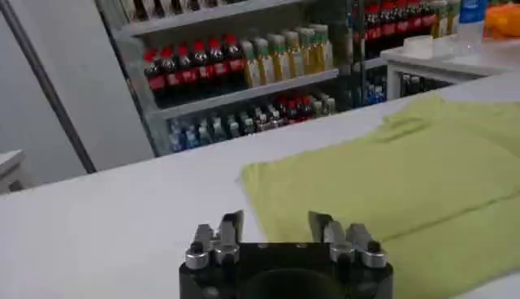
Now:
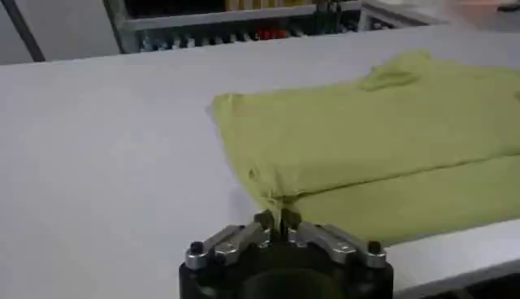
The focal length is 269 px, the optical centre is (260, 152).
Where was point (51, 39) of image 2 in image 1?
[93, 134]
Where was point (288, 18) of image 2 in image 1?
[312, 84]
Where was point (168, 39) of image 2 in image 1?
[195, 120]
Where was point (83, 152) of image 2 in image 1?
out of view
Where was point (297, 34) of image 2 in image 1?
[321, 97]
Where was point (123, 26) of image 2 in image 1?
[153, 117]
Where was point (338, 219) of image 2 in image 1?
out of view
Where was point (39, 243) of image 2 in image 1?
out of view
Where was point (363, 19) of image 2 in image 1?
[390, 74]
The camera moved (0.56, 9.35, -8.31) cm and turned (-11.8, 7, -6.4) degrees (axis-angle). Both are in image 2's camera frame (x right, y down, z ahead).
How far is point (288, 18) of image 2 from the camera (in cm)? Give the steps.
Match in image 1: (312, 84)
Lens distortion: small
Without the rotation = (312, 84) rotated by (11.8, -7, 6.4) degrees = (292, 28)
Shift in y = 28 - 18 = 10 px
Pixels from centre = 28 - 152 = -124 px
Depth = (focal length * move down - pixels from centre * move ahead) / shift = (269 * 9.35 - (-124) * (-8.31)) / 10 = (2515.15 - 1030.44) / 10 = 1484.71 / 10 = 148.5 cm
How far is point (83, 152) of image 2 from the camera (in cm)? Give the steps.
Match in image 1: out of view, so can't triangulate
Depth by eye ≈ 32.9 cm
